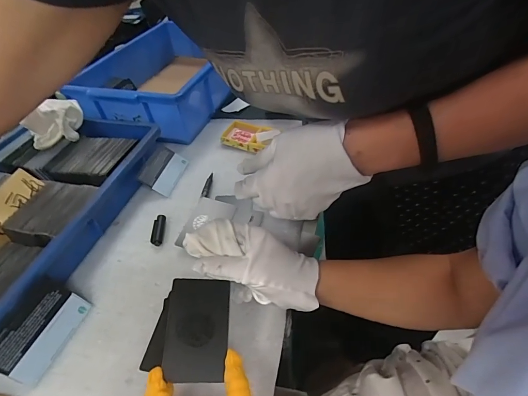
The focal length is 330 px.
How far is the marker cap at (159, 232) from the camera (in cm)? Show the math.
Edges: (161, 214), (155, 246)
Real size ≈ 4.3 cm
Size in the image = √((161 - 155)² + (246 - 214)²) = 33 px
Depth = focal length × real size / size in the image = 330 × 4.3 / 33 = 43.0 cm
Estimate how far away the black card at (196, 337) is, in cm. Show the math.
Edges: (202, 279), (192, 383)
Real size ≈ 9.3 cm
Size in the image = √((202 - 192)² + (383 - 279)²) = 104 px
Depth = focal length × real size / size in the image = 330 × 9.3 / 104 = 29.5 cm
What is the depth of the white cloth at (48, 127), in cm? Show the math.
Edges: (20, 122), (82, 122)
Real size ≈ 9.5 cm
Size in the image = 82 - 20 = 62 px
Depth = focal length × real size / size in the image = 330 × 9.5 / 62 = 50.6 cm
